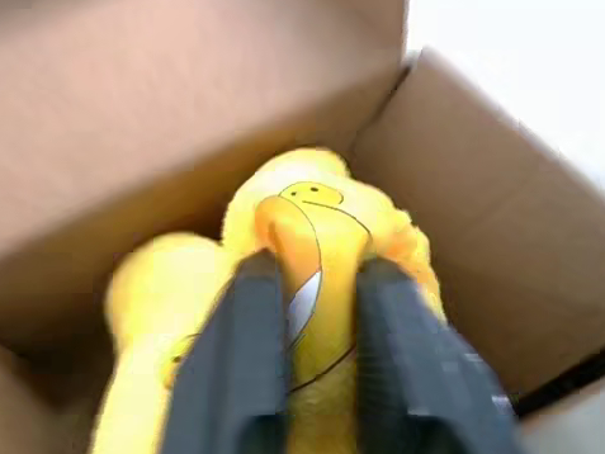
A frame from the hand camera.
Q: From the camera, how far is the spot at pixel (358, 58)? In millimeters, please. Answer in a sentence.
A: The estimated depth of the spot at pixel (358, 58) from the camera is 138 millimeters.
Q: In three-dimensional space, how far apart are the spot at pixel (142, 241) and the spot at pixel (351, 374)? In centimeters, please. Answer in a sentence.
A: The direct distance between the spot at pixel (142, 241) and the spot at pixel (351, 374) works out to 8.2 centimeters.
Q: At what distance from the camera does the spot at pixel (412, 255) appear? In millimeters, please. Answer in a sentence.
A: From the viewpoint of this photo, the spot at pixel (412, 255) is 101 millimeters away.
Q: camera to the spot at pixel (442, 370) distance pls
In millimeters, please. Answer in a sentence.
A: The distance from the camera to the spot at pixel (442, 370) is 63 millimeters.
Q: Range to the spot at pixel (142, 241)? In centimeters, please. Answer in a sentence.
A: The z-distance from the camera to the spot at pixel (142, 241) is 14.1 centimeters.
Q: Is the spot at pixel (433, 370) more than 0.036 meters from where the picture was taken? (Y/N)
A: Y
